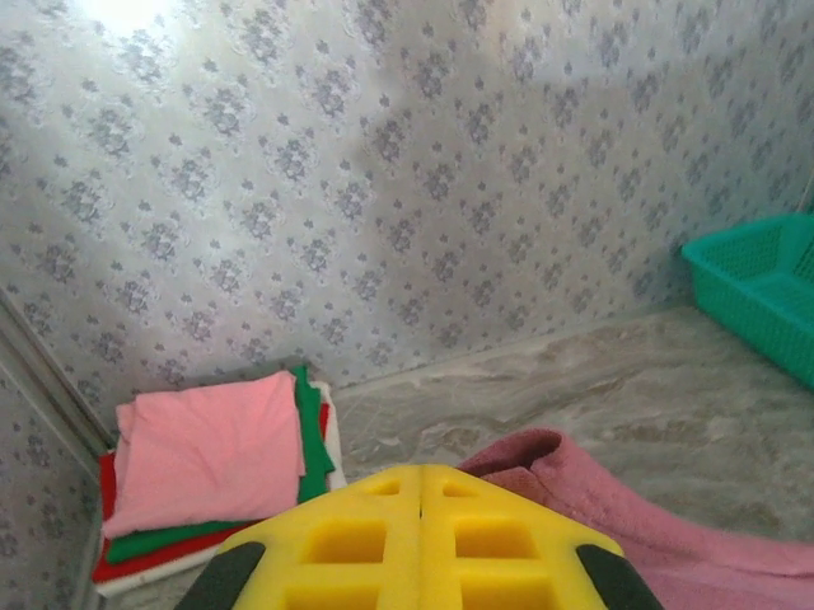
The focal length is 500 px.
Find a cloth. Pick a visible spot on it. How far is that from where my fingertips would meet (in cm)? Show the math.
Where the fingertips would meet: at (420, 493), depth: about 9.3 cm
Cloth: at (207, 454), depth: about 61.3 cm
Ahead = object depth - fingertip depth = 61.3 - 9.3 = 52.0 cm
Right of the fingertips: about -25.5 cm
Down from the fingertips: about 14.8 cm
Total distance = sqrt(ahead^2 + right^2 + down^2) = sqrt(52.0^2 + (-25.5)^2 + 14.8^2) = 59.8 cm
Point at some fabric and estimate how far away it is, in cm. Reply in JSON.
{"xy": [309, 400], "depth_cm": 68.6}
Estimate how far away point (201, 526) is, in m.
0.559
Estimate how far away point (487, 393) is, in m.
0.734
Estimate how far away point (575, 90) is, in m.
0.621
